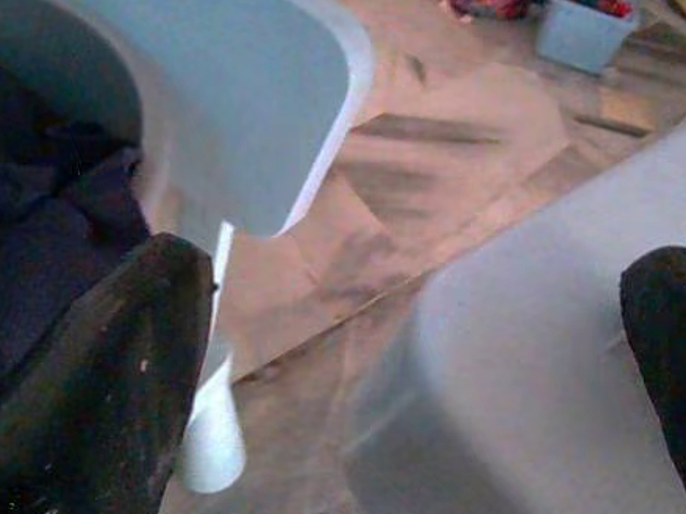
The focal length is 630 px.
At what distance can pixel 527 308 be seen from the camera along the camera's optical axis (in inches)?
4.27

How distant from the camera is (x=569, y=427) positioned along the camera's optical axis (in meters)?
0.099

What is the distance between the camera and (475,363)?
0.097 metres

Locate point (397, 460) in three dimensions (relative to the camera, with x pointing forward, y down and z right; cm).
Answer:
(9.9, 3.2, 0.9)

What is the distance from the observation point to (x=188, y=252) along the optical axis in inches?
3.71

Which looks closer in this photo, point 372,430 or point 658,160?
point 372,430

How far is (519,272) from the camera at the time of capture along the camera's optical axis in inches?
4.42

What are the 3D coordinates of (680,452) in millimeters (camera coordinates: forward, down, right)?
(83, 26, 45)

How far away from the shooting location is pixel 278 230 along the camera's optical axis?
481 millimetres

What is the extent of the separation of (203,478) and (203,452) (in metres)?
0.067

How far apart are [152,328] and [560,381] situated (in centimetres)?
6.5

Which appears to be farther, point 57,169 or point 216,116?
point 216,116

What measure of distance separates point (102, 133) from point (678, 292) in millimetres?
358

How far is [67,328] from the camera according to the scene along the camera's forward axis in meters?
0.071

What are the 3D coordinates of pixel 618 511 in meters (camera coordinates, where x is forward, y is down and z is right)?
(0.091, 0.037, 0.040)

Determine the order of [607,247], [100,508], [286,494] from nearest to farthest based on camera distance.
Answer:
[100,508] < [607,247] < [286,494]

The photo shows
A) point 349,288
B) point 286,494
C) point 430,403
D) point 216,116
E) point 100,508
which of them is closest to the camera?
point 100,508

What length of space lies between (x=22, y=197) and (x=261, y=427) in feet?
2.299

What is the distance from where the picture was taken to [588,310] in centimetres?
11.1

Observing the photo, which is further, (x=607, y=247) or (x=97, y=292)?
(x=607, y=247)

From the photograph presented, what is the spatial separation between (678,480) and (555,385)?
22mm

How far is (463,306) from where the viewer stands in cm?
10.3

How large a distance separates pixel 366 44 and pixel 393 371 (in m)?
0.321
